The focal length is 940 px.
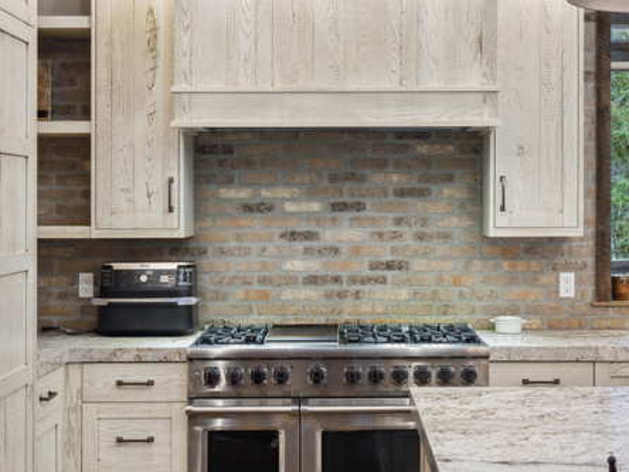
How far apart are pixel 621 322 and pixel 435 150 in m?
1.15

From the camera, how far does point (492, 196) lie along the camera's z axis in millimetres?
3994

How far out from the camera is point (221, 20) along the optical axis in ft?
12.9

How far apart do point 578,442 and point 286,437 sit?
192cm

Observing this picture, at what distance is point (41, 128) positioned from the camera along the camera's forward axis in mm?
4040

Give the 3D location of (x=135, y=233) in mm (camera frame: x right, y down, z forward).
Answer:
(-763, -12, 4075)

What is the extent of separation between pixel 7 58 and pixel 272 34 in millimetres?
1242

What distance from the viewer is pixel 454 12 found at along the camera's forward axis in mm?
3873

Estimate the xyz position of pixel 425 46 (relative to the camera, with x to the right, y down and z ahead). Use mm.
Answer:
(461, -784, 3875)

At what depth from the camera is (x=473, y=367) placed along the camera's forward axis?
146 inches

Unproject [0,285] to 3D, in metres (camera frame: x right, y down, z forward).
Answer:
(-0.94, 0.15, 2.90)

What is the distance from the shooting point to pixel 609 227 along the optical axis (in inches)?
168

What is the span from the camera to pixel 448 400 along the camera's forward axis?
250cm

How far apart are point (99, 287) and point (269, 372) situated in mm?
907

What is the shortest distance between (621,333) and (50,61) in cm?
284

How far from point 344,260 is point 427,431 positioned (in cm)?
227

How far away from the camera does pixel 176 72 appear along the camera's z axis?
12.8 feet

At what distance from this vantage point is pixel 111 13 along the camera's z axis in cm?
407
